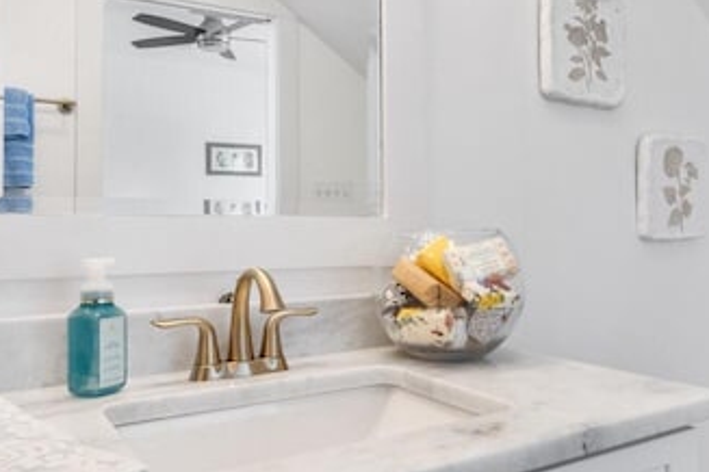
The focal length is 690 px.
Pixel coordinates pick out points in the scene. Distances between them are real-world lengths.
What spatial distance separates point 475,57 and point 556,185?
0.34 metres

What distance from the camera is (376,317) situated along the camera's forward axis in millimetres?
1250

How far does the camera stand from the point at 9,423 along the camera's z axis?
2.25 ft

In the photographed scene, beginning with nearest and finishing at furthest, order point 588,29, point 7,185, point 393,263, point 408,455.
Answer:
1. point 408,455
2. point 7,185
3. point 393,263
4. point 588,29

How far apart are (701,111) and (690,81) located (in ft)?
0.29

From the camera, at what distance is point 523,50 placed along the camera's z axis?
146 cm

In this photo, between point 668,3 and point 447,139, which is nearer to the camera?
point 447,139

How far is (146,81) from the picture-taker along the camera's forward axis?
108 centimetres

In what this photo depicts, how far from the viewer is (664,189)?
168 cm

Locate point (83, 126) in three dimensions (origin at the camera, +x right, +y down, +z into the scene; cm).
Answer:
(-39, -16, 103)

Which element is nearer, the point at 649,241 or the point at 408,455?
the point at 408,455

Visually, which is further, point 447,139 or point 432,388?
point 447,139

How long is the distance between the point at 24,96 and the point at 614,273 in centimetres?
128

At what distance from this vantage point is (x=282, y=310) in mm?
1060

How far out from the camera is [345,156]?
125 centimetres

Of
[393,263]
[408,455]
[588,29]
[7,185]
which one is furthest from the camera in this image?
[588,29]

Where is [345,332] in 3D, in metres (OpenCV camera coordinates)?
(-0.01, 0.17, 1.22)

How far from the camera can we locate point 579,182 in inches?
61.1

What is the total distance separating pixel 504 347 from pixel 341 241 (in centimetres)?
40

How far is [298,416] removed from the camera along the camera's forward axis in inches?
39.8

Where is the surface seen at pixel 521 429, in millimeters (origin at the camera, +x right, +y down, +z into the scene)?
(186, 213, 765)

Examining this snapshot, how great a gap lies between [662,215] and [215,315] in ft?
3.77

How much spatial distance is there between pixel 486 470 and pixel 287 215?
61cm
